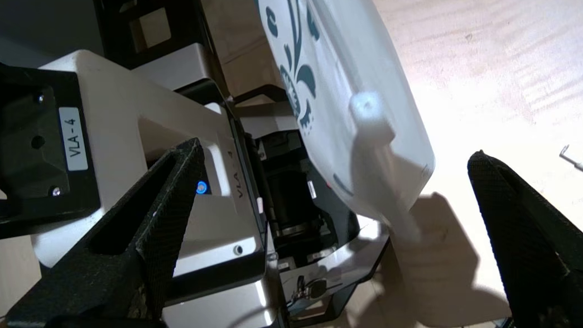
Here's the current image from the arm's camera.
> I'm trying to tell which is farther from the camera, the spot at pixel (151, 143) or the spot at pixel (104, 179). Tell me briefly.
It would be the spot at pixel (151, 143).
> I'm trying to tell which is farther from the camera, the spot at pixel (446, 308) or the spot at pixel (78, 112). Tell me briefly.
It would be the spot at pixel (446, 308).
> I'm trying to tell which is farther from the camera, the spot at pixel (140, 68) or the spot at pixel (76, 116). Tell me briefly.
It would be the spot at pixel (140, 68).
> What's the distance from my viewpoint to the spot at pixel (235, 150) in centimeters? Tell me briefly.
46.0 centimetres, roughly.
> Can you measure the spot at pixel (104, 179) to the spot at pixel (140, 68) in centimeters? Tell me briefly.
I'd say 31.4 centimetres.
